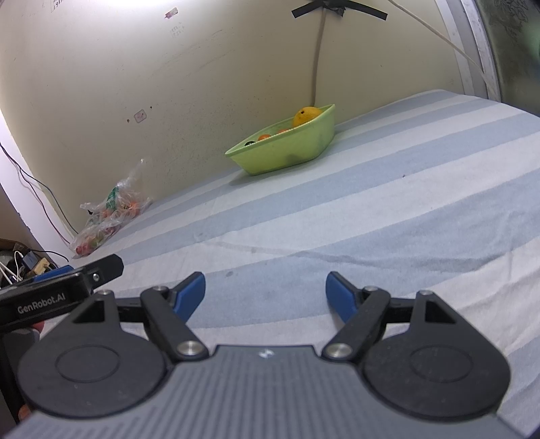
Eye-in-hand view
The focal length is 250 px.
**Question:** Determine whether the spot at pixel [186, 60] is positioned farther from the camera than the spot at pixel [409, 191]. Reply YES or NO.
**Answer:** YES.

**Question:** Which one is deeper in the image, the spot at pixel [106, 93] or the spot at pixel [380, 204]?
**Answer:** The spot at pixel [106, 93].

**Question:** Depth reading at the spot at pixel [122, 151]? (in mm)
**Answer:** 577 mm.

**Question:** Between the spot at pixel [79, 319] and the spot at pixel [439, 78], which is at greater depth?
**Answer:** The spot at pixel [439, 78].

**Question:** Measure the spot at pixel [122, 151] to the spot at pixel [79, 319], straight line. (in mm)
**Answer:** 641 mm.

